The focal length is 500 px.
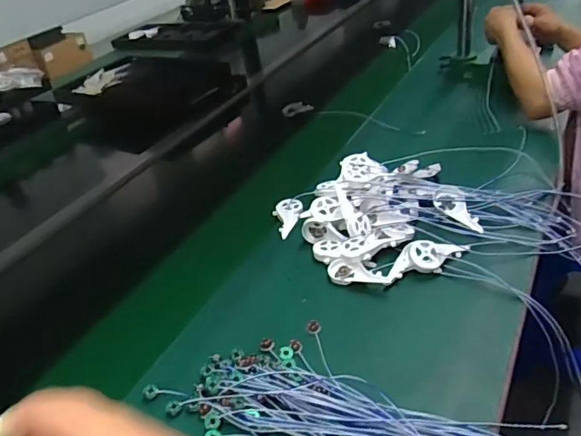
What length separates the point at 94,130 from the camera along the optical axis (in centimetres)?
152.0

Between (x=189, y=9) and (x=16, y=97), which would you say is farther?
(x=189, y=9)

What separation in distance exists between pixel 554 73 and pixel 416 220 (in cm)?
41.1

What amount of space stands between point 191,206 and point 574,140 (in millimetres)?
1159

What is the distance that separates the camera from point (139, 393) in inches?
22.80

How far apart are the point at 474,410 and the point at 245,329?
0.284 metres

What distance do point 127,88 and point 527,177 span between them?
1.141 m

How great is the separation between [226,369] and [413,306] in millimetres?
253

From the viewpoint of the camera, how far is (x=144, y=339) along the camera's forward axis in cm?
86.2

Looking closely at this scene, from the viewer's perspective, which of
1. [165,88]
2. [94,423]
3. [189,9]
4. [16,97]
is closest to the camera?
[94,423]

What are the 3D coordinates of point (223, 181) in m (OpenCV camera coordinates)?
(-0.228, -0.123, 1.707)

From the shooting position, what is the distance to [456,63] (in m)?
1.221

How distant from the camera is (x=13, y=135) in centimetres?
135.3

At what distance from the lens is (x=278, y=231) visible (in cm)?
80.6

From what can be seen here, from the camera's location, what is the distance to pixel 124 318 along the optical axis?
0.845 metres

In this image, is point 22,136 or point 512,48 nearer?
point 512,48

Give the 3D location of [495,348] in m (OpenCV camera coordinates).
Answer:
(0.230, 0.147, 0.564)

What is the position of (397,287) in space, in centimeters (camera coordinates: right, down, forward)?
(14.4, 9.3, 67.4)

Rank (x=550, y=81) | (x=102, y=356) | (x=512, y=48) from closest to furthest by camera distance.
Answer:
(x=102, y=356) < (x=550, y=81) < (x=512, y=48)

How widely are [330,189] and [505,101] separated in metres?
0.488

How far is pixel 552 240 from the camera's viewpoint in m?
0.694

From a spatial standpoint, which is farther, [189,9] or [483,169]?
[189,9]

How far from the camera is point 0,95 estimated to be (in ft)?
4.357
